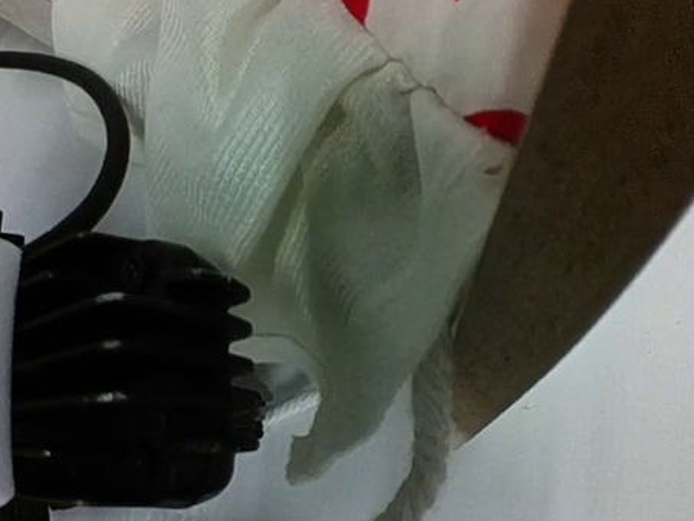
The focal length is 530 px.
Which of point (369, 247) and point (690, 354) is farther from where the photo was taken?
point (690, 354)

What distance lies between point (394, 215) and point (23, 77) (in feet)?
0.924

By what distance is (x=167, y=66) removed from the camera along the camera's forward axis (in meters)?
0.074

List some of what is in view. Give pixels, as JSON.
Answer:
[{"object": "wooden board", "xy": [642, 143]}]

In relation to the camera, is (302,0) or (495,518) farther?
(495,518)

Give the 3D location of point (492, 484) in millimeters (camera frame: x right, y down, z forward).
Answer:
(51, 79, 169)

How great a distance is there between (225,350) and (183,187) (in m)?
0.026

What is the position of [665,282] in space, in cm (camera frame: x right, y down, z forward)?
(13.4, 0.8, 19.4)

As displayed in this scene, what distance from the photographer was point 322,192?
75 millimetres

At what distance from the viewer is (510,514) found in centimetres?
16.5

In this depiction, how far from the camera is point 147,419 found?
0.055 meters

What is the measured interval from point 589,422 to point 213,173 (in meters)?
0.166

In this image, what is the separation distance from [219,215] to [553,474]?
15.8 centimetres

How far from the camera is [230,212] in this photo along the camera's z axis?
0.238 feet

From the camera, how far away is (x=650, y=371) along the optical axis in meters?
0.181

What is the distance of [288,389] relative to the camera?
185 millimetres

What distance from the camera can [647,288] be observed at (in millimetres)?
194

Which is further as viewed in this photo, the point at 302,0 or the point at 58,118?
the point at 58,118
